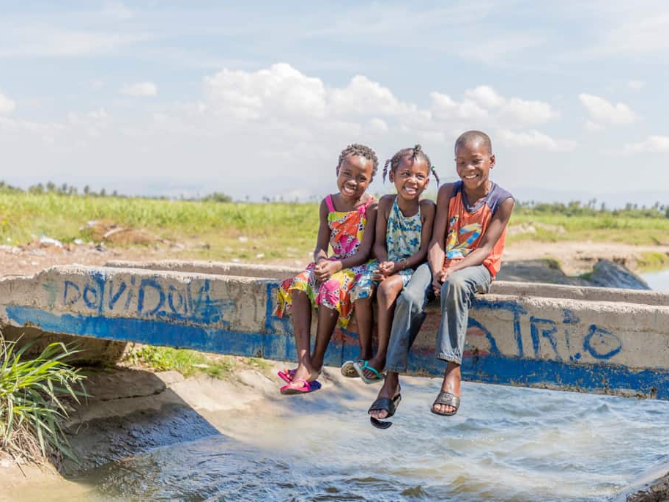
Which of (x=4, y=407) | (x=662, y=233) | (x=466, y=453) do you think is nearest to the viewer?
(x=4, y=407)

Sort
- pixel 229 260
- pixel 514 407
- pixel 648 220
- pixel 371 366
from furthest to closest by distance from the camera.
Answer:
pixel 648 220 > pixel 229 260 > pixel 514 407 > pixel 371 366

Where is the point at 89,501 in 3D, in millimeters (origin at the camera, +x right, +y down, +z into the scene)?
(-1510, 1541, 4479)

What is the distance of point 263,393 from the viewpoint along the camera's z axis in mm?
6798

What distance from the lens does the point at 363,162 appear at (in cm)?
443

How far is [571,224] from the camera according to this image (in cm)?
3442

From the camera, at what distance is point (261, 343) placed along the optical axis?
14.9 feet

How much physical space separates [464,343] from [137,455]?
268 centimetres

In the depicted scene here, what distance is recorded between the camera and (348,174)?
4441mm

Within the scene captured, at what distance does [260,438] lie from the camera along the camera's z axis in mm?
5880

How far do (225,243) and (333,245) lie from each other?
10.3m

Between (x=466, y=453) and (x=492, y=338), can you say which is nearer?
(x=492, y=338)

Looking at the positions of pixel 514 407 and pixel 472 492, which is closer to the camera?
pixel 472 492

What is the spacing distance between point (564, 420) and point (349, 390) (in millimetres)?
2151

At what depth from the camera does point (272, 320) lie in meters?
4.48

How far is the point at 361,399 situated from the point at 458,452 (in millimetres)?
1532

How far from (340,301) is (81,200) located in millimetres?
16536

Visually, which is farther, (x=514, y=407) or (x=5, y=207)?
(x=5, y=207)

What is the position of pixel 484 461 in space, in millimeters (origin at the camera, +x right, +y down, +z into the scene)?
(1191, 1668, 5772)

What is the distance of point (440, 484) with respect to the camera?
5143mm

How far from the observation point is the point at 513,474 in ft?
17.9

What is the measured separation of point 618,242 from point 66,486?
88.5 ft

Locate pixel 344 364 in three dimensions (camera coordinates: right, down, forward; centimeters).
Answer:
(5, 61, 392)
